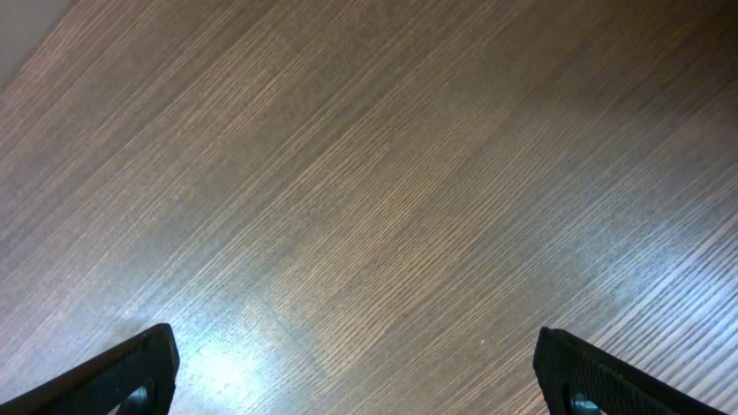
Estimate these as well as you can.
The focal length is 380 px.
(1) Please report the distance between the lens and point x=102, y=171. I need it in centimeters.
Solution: Around 32.2 cm.
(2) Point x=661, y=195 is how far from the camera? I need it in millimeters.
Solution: Depth: 286 mm.
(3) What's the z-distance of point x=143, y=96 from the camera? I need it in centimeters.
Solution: 31.8 cm, roughly.
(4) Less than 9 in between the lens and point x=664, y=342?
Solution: no
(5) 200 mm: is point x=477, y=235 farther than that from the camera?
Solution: yes
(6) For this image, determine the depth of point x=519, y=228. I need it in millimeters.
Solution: I'd estimate 295 mm.
